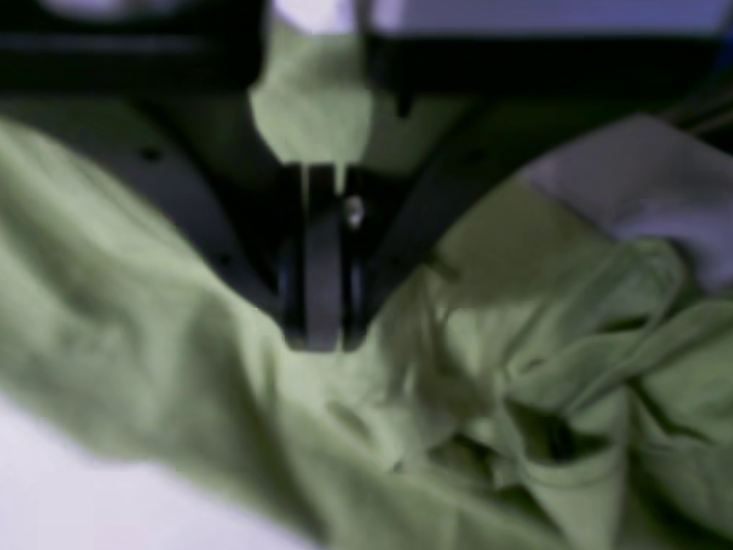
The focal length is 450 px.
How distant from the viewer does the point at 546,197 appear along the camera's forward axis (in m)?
0.199

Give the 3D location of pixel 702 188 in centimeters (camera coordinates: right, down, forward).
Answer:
(14.8, -3.8, 22.5)

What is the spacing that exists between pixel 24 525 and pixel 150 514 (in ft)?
0.151

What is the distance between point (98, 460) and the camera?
0.163 meters

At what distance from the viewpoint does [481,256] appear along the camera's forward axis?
0.614 ft

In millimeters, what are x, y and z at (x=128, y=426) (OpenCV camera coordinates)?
(-89, 57, 161)

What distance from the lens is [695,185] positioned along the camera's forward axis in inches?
8.82

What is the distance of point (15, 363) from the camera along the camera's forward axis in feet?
0.511

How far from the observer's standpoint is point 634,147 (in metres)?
0.219

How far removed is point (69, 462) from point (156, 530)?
0.043 metres

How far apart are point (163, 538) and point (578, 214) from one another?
21.5 centimetres

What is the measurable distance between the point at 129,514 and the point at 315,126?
0.558 ft

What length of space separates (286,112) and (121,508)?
17.0cm

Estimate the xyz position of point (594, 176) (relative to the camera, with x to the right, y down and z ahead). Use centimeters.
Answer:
(9.8, -4.2, 21.4)

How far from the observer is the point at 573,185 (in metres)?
0.212

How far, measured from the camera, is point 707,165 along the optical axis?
22.5 centimetres

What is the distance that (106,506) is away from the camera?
0.546ft

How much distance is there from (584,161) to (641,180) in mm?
27
